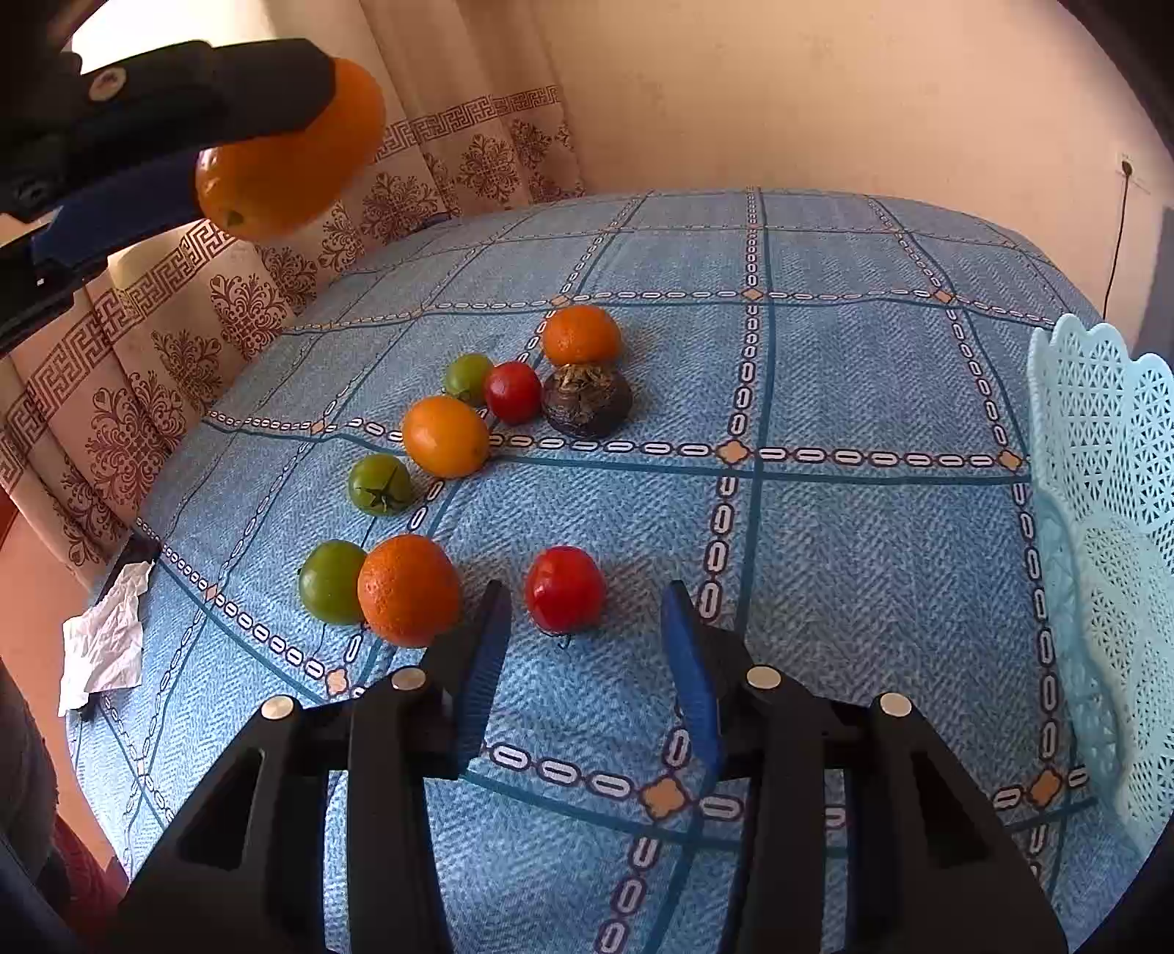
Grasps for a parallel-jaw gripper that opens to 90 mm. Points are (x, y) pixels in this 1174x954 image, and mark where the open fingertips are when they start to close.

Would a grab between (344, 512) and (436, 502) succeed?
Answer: Yes

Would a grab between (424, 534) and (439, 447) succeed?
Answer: No

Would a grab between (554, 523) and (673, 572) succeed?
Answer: No

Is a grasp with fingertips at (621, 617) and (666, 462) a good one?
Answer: No

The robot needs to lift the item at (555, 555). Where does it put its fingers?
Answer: [[511, 642], [631, 561]]

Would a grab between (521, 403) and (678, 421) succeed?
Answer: No

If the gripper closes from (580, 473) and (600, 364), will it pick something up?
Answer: No

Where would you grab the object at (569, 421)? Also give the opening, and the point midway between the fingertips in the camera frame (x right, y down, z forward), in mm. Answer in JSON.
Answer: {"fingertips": [[525, 470], [640, 357]], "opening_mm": 82, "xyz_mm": [3, -33, 202]}

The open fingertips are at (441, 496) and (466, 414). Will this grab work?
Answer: Yes

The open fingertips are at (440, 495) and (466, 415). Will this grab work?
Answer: Yes

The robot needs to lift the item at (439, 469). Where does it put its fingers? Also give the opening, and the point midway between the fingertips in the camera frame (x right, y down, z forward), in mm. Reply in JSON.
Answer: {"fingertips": [[401, 455], [517, 452]], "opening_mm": 67, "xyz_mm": [-60, -13, 204]}

